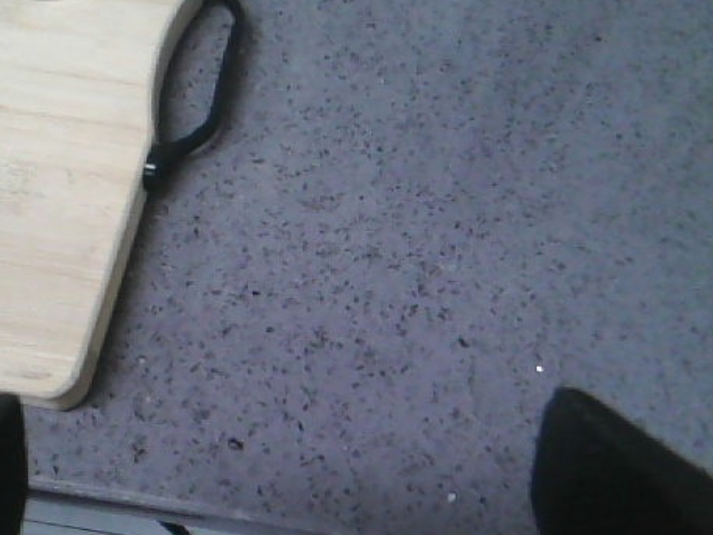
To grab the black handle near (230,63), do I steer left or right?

For the black handle near (230,63), it's left.

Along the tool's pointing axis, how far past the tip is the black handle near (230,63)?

The black handle near (230,63) is 20.2 centimeters ahead.

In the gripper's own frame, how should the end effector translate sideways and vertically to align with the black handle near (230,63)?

Move the gripper 2.2 centimeters left and 3.0 centimeters up.

